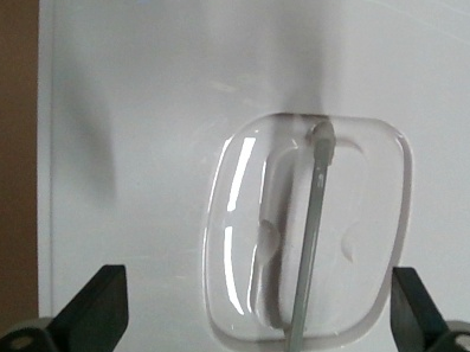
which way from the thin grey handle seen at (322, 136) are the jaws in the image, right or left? Left
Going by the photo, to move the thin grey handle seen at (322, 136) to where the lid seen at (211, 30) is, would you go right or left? Left
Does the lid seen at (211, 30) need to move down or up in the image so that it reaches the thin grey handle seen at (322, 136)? Down
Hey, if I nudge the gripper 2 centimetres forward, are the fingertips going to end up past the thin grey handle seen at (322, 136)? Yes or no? No
